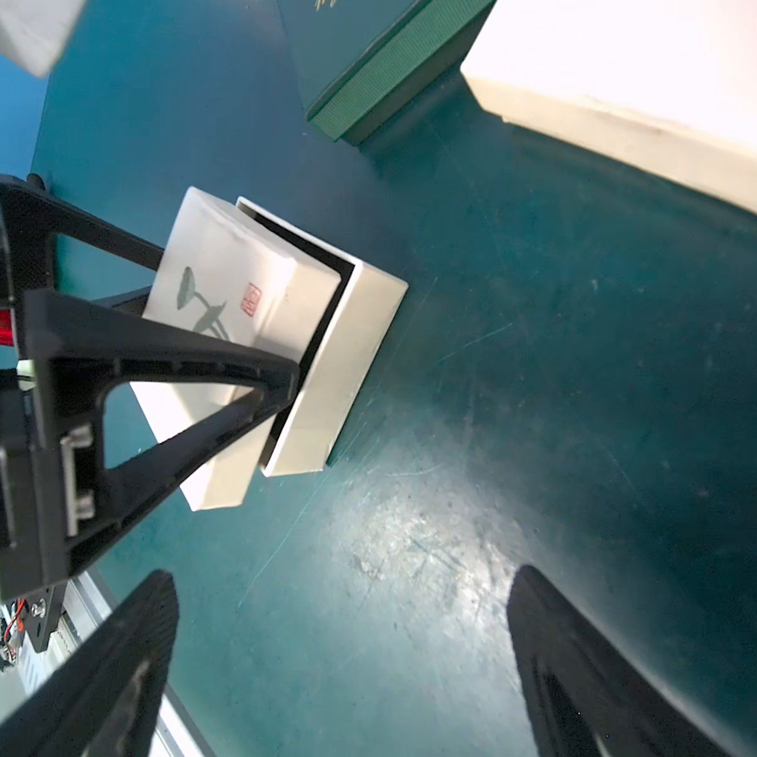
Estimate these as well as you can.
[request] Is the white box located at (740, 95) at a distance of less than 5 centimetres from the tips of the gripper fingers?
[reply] no
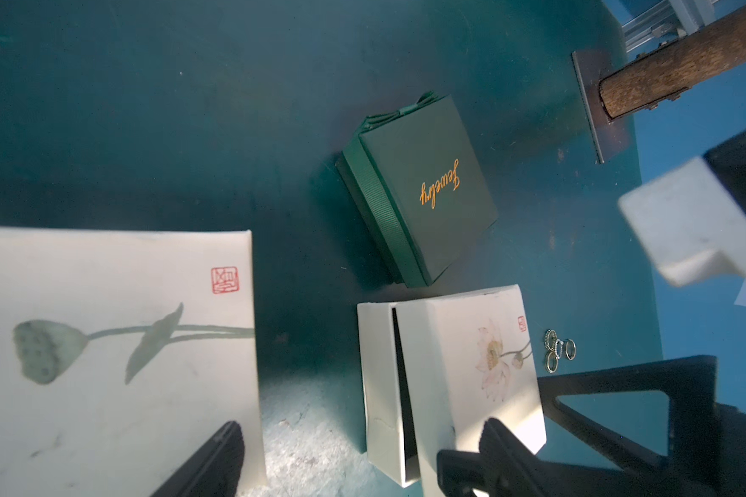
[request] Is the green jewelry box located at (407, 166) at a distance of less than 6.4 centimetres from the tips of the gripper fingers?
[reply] no
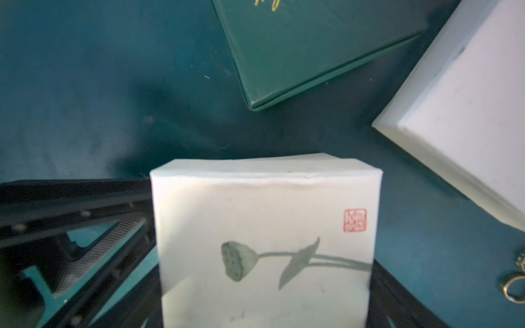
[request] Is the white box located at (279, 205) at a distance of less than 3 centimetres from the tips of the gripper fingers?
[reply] no
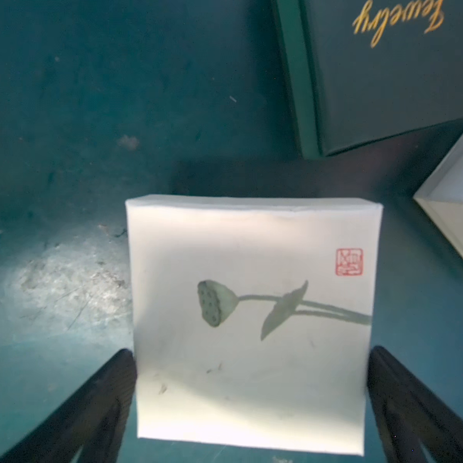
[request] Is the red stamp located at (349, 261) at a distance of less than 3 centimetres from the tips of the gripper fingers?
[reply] no
